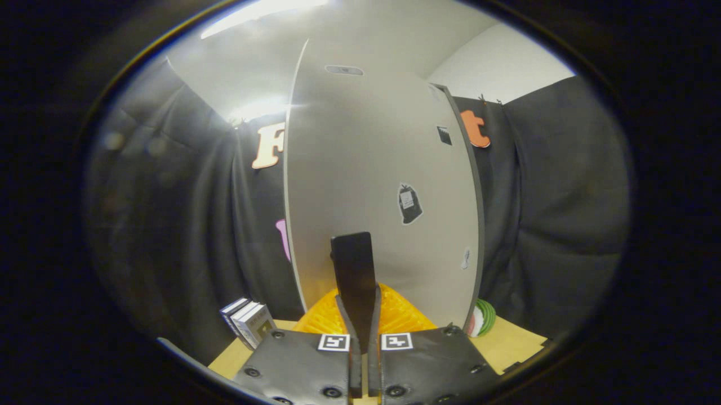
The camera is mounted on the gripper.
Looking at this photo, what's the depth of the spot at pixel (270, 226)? Roughly 662 millimeters from the viewpoint.
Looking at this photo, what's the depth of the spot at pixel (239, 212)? Roughly 654 millimeters from the viewpoint.
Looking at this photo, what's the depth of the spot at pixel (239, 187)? Roughly 671 millimeters from the viewpoint.
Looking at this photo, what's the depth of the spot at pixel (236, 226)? Roughly 647 millimeters from the viewpoint.
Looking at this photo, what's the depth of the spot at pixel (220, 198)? Roughly 607 millimeters from the viewpoint.
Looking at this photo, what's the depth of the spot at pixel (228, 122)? Roughly 645 millimeters from the viewpoint.
